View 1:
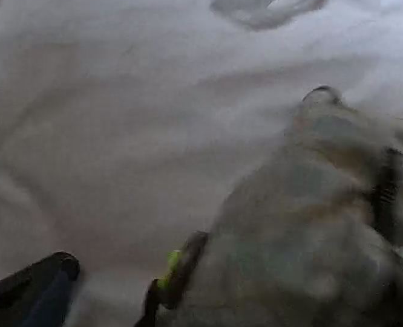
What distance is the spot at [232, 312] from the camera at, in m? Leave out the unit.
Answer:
0.080
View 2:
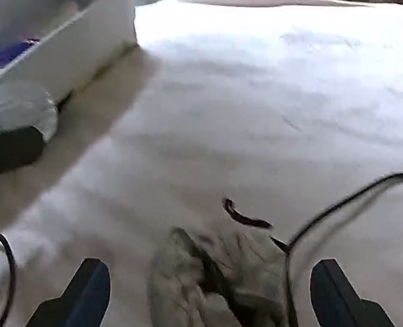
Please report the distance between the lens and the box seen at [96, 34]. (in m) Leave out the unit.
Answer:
0.301
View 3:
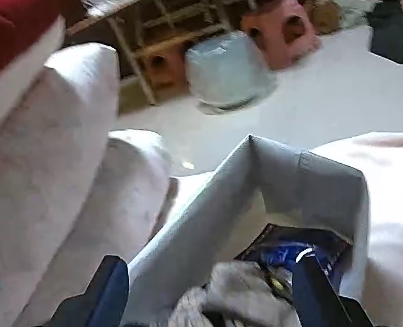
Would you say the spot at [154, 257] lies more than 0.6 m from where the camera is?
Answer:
no
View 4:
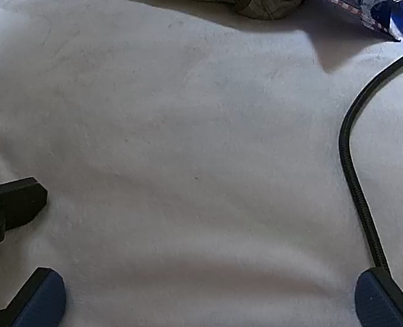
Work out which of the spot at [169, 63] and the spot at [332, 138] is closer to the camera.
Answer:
spot at [332, 138]
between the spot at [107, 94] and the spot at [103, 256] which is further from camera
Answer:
spot at [107, 94]
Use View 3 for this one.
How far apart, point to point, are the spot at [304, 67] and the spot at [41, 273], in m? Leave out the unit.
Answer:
1.374
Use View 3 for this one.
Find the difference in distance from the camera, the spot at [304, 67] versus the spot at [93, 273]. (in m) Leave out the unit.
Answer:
1.121
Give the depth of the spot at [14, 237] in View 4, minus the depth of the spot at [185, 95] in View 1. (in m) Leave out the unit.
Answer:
-0.039
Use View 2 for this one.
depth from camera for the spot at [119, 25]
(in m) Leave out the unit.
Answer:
0.330
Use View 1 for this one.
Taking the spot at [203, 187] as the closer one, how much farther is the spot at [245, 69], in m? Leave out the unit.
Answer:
0.025
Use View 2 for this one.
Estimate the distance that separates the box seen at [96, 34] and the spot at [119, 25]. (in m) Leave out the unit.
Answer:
0.038
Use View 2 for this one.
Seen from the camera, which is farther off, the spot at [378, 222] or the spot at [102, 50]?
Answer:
spot at [102, 50]
